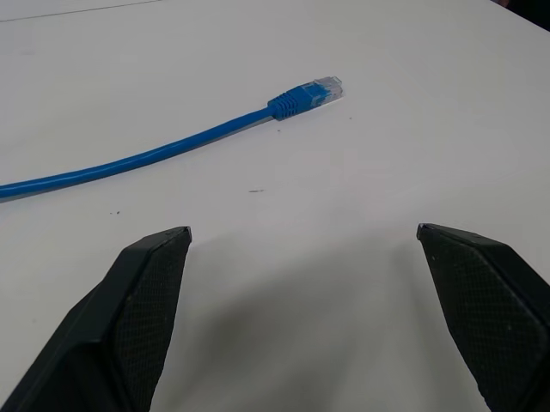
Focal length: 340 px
**Question:** For pixel (x=139, y=300) and pixel (x=366, y=362), which is farther from the camera? Reply in plain English.
**Answer:** That would be pixel (x=366, y=362).

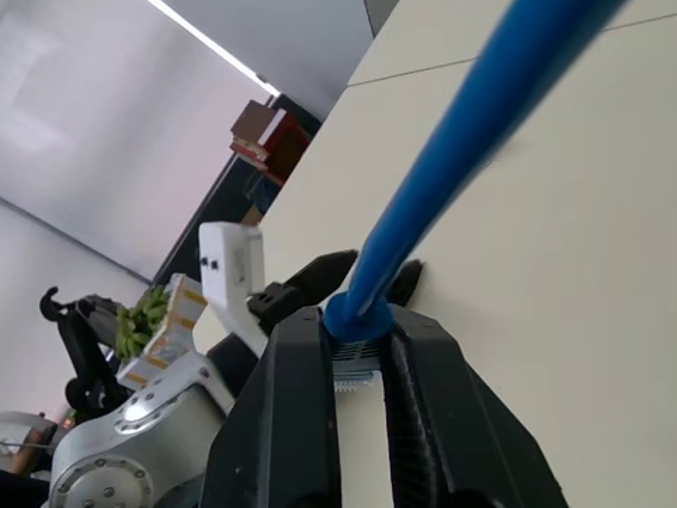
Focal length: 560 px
**Question:** For pixel (x=75, y=479) and pixel (x=344, y=364), which is farther from the camera? Reply in plain English.
**Answer:** That would be pixel (x=75, y=479).

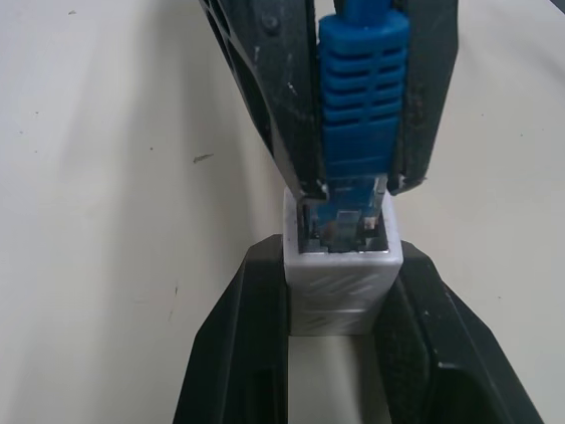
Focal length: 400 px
**Question:** For pixel (x=53, y=241) and pixel (x=376, y=168), which is farther from the camera? Reply in plain English.
**Answer:** That would be pixel (x=53, y=241).

